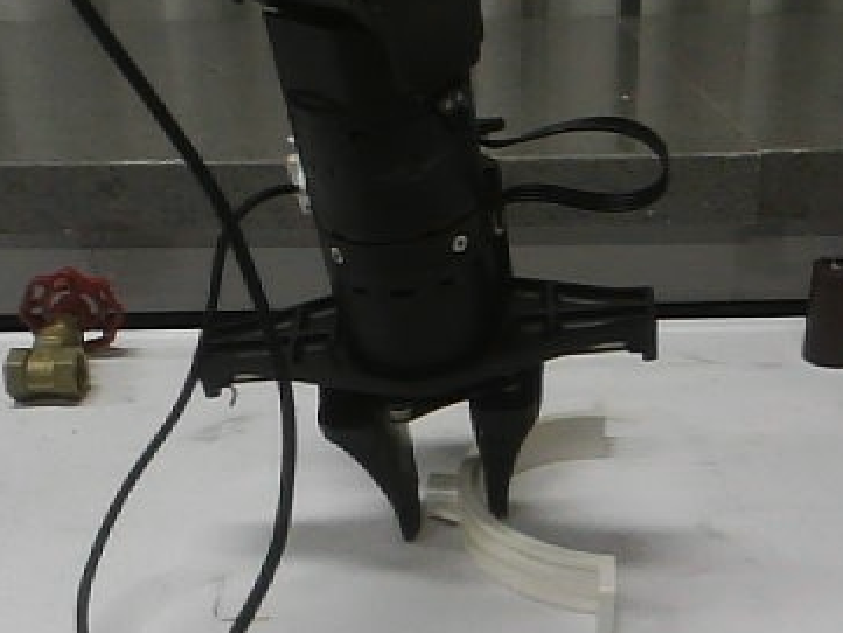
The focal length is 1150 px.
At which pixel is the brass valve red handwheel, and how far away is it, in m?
(75, 311), 0.599 m
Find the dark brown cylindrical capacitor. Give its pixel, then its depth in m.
(841, 288), 0.574 m
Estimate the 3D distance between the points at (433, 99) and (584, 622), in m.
0.184
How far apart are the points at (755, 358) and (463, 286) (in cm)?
28.4
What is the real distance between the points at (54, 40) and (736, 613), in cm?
108.4
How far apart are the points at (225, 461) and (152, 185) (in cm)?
18.7
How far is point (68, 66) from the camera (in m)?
1.240
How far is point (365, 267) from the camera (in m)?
0.359
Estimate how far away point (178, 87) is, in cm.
125.0
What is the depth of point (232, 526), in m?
0.461
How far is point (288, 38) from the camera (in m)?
0.320
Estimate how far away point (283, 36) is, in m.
0.322
